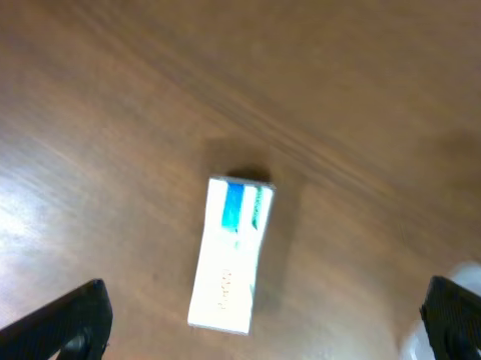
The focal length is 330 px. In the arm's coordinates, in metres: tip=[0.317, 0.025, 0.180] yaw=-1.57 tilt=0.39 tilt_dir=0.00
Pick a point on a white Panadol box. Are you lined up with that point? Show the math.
White Panadol box: pixel (239, 198)
Going straight down, the gripper lands at: (269, 212)
Error right in the image ≈ -0.023 m
Error up in the image ≈ 0.011 m
Image right, in the arm's axes = (cos(yaw), sin(yaw)) = (cos(-1.57), sin(-1.57)) = (0.001, -1.000)
Image up, in the arm's axes = (-sin(yaw), cos(yaw)) = (1.000, 0.001)
Move = error right * image right + error up * image up = -0.023 * (0.001, -1.000) + 0.011 * (1.000, 0.001) = (0.011, 0.023) m
New position = tip + move = (0.317, 0.025) + (0.011, 0.023) = (0.328, 0.048) m
Distance to move = sqrt(0.011^2 + 0.023^2) = 0.025 m
Lined up (within 0.02 m)? 0.025 >= 0.02, so no
